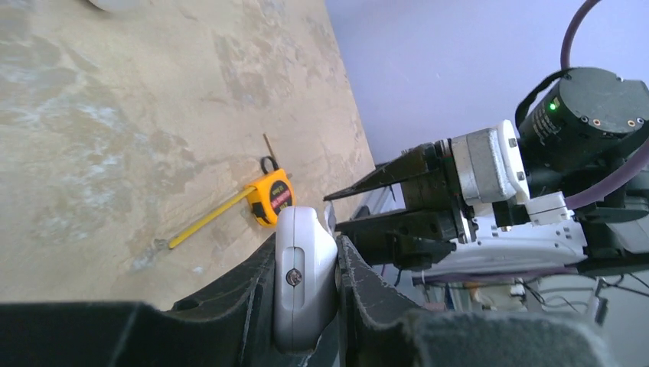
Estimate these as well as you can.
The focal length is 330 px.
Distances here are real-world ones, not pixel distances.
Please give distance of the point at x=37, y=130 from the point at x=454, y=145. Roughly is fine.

~24 centimetres

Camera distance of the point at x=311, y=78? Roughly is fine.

~52 centimetres

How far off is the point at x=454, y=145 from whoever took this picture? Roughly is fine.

~19 centimetres

